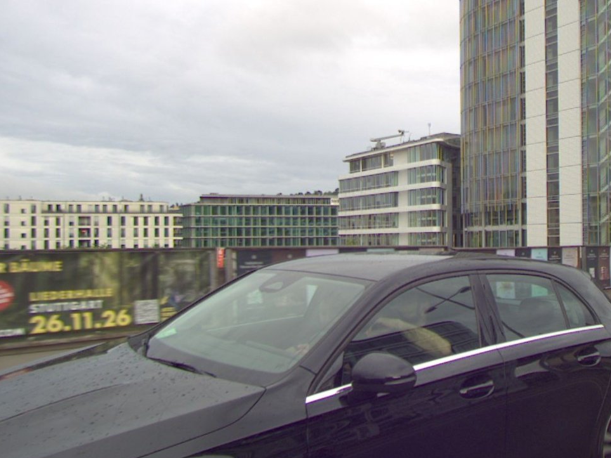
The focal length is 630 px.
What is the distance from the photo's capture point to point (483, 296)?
4837mm

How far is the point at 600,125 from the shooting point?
75817 millimetres

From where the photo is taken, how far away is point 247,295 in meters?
3.83

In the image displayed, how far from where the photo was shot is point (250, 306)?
3927mm

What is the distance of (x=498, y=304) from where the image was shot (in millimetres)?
4187

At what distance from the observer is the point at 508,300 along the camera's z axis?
414 cm

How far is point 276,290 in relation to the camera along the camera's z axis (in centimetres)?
386

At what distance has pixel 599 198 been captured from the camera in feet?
248
